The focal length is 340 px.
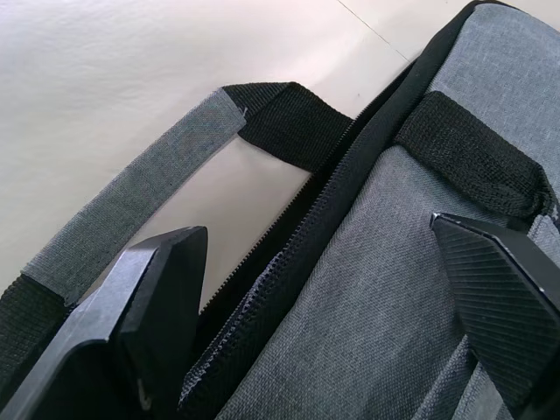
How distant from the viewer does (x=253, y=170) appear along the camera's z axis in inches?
5.83

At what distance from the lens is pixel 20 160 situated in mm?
130

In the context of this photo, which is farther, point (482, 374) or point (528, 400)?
point (482, 374)

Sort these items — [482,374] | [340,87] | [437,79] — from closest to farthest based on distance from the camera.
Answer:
1. [482,374]
2. [437,79]
3. [340,87]

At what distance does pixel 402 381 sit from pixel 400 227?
0.043m

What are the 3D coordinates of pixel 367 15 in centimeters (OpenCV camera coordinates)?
(6.1, -13.1, 23.1)

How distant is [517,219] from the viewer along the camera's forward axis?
0.368 ft

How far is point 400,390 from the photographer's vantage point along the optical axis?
88 millimetres

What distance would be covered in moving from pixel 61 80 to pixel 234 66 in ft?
0.262

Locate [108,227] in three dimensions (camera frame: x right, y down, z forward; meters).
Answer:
(-0.057, 0.006, 0.114)

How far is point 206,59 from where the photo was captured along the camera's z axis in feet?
0.578

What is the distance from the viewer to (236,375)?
0.080m

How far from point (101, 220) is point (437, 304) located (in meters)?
0.109

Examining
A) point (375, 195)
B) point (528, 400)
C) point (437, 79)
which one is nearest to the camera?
point (528, 400)

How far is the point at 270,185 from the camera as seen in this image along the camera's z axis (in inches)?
5.76

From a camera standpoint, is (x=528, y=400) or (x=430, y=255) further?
(x=430, y=255)

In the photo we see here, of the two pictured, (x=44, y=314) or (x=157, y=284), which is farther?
(x=44, y=314)

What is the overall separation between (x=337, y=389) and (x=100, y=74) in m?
0.162

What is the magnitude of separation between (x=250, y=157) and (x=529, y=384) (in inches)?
4.68

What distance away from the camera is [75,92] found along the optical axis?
0.151m

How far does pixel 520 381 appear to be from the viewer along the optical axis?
6.6 centimetres

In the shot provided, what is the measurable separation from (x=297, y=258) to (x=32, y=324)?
75 millimetres

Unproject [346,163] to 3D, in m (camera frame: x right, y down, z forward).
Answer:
(0.021, -0.015, 0.109)
